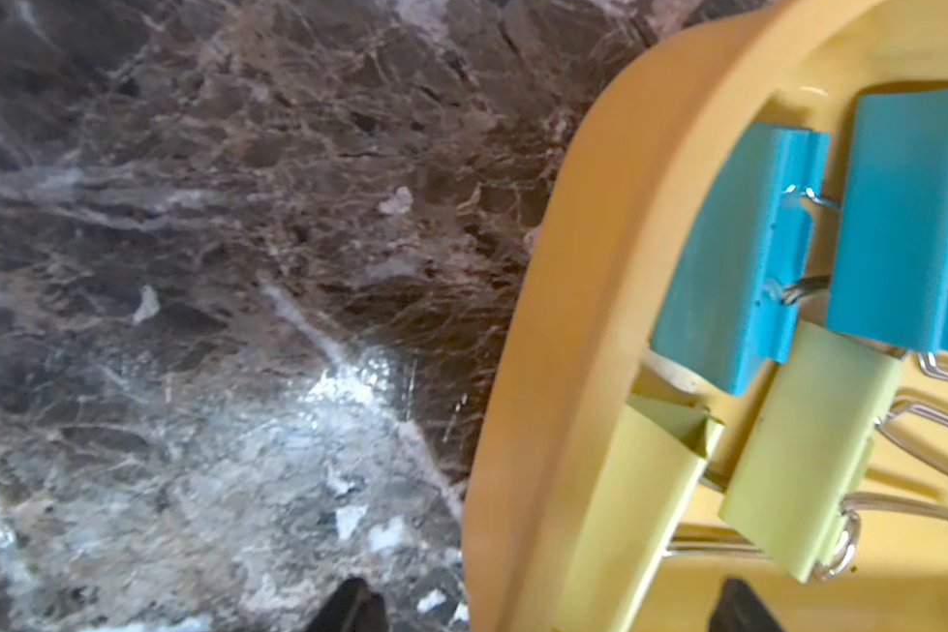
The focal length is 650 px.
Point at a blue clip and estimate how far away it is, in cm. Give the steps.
Pixel: (729, 316)
Edge pixels: (707, 379), (797, 128)
Apparent size = √((797 - 707)² + (379 - 128)²) = 267 px
Actual size ≈ 5.1 cm
Distance = focal length × actual size / apparent size = 650 × 5.1 / 267 = 12.4 cm
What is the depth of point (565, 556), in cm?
7.9
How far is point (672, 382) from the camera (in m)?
0.154
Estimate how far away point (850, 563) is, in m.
0.190
